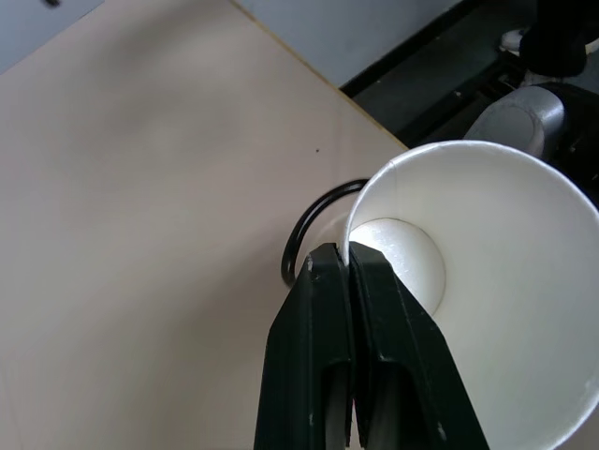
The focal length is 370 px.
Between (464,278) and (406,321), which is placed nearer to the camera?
(406,321)

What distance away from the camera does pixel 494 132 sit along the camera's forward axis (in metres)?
0.401

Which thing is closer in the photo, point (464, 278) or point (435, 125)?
point (464, 278)

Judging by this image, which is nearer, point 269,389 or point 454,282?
point 269,389

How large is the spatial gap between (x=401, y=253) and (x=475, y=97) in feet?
3.067

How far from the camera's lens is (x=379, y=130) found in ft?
1.069

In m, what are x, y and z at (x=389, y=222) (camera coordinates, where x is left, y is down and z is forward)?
(-0.035, -0.002, 0.144)

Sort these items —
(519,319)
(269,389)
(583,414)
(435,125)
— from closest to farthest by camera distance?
(269,389), (583,414), (519,319), (435,125)

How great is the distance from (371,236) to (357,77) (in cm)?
92.5

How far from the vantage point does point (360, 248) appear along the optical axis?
86 millimetres

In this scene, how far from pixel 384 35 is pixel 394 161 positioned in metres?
0.979

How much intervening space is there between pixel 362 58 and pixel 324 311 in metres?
1.001

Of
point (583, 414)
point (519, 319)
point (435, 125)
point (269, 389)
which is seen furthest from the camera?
point (435, 125)

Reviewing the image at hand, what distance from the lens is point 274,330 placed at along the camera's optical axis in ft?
0.220

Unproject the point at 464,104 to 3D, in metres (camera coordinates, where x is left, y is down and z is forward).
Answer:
(-0.414, -0.306, 0.918)

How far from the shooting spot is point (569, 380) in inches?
3.46

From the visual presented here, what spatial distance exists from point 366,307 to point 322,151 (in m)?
0.279

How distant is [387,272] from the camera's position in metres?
0.075

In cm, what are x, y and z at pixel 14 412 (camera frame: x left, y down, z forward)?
(24.4, 15.9, 31.2)

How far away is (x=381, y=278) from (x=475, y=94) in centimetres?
100.8

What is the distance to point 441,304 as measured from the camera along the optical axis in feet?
0.487

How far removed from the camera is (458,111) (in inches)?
36.13

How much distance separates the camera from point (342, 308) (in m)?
0.067
